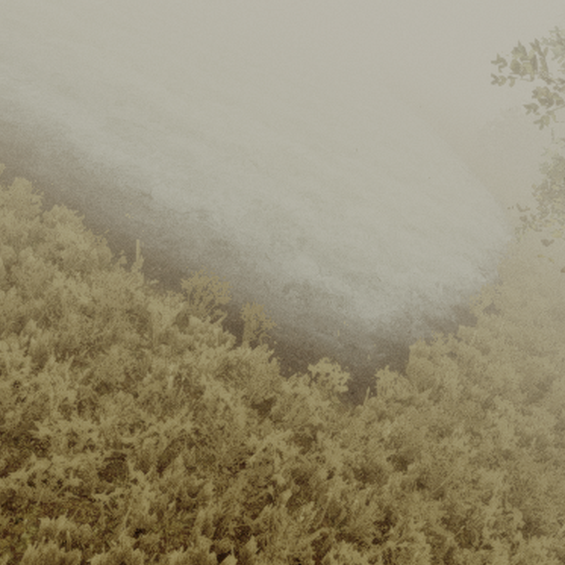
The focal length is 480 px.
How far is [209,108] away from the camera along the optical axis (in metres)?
18.0

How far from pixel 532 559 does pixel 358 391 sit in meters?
3.02

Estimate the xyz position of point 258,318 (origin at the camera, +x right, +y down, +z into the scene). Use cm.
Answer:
(-31, 53, 737)

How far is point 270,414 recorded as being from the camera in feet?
18.6

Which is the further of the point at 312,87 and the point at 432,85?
the point at 432,85

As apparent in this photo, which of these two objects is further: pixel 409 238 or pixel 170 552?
pixel 409 238

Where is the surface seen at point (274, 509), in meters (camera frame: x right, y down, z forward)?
(-0.04, 2.17, 4.76)

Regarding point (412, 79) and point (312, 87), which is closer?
point (312, 87)

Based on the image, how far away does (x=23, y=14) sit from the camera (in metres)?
18.6

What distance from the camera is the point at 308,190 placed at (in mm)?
14412

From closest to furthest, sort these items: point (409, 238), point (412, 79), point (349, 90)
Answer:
point (409, 238) < point (349, 90) < point (412, 79)

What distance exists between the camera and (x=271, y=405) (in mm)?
6115

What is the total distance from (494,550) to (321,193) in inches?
441

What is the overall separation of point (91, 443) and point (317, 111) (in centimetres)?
2393

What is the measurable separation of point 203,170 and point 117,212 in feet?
12.7

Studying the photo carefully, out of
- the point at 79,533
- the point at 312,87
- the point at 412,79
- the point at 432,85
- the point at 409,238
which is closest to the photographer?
the point at 79,533

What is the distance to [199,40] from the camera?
29.7 meters

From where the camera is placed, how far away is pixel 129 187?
402 inches

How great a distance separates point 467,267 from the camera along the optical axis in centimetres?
1337

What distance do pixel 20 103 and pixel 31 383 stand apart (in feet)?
29.0

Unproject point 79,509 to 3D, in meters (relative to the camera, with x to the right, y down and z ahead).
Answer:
(-1.74, 2.00, 4.65)

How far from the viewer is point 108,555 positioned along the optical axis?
421cm
